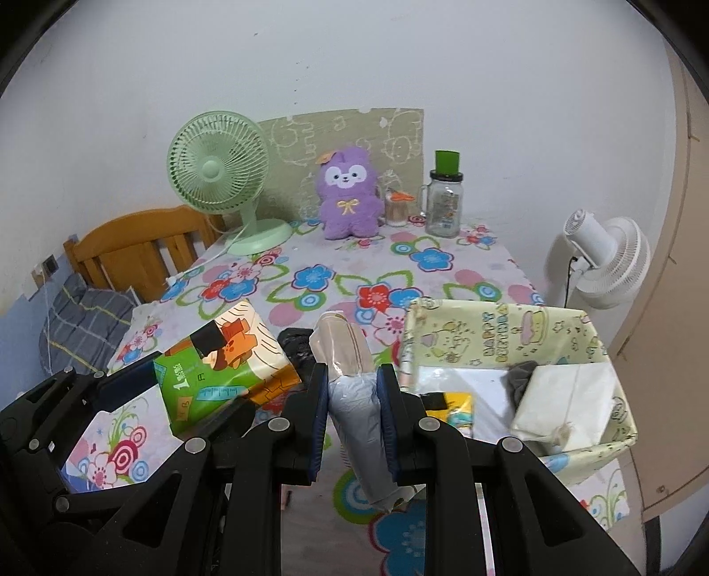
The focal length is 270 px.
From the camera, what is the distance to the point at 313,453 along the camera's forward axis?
0.071 meters

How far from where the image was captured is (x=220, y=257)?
57.1 cm

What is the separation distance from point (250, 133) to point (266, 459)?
50.7cm

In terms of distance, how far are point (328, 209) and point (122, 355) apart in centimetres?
50.0

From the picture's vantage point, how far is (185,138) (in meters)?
0.371

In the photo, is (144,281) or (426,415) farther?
(144,281)

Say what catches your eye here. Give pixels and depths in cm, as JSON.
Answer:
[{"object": "box", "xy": [496, 324], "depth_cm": 23.1}, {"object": "wrapped roll", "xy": [350, 377], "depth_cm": 11.5}, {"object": "flowered table", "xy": [448, 262], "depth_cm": 47.7}]

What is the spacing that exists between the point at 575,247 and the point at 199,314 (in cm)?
86.8

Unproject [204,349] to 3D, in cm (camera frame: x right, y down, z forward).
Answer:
(-7.7, 2.4, 12.6)

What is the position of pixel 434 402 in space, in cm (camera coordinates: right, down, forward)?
(7.1, 8.5, 21.7)

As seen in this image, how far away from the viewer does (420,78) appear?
18.01 inches

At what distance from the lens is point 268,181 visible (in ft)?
2.111

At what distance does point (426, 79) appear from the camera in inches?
17.94

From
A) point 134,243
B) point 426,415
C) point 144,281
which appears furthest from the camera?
point 144,281

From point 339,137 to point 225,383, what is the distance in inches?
24.77

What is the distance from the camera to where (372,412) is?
0.335 ft

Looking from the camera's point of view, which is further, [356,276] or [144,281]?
[144,281]

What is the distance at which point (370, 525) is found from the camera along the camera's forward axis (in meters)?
0.170
